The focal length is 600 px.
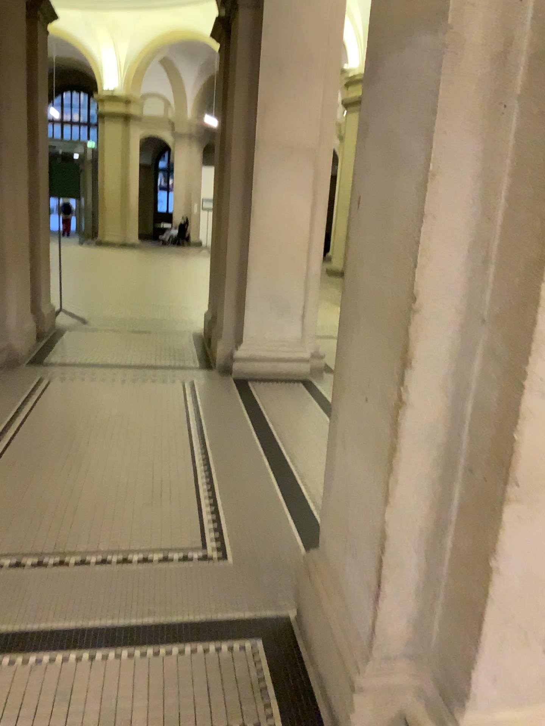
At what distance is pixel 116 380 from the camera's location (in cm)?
492

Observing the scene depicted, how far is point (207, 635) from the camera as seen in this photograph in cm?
205

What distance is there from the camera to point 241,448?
3734 mm

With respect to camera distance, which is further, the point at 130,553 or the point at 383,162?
the point at 130,553

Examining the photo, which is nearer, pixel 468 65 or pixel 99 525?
pixel 468 65

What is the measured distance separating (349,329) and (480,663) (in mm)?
920

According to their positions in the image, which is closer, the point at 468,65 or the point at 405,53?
the point at 468,65

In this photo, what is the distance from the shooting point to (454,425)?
4.81 feet

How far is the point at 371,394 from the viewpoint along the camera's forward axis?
1.60 m

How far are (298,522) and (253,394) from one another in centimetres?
208

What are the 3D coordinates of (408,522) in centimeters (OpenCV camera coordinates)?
(34, 42, 150)

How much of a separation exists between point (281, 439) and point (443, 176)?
2.81 m

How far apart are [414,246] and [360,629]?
3.29 feet

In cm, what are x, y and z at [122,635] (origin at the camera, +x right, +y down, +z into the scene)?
(-50, 94, 202)

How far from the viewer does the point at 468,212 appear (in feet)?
4.41

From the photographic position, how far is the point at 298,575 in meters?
2.28

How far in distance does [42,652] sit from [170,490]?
1225 millimetres

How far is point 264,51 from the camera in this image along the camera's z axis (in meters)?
4.81

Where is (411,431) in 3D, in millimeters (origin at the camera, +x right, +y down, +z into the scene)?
(334, 182, 1441)

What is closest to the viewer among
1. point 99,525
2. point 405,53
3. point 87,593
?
point 405,53

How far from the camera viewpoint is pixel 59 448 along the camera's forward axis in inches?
137

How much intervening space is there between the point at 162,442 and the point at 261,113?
283cm

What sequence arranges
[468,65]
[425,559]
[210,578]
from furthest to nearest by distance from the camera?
[210,578] > [425,559] > [468,65]
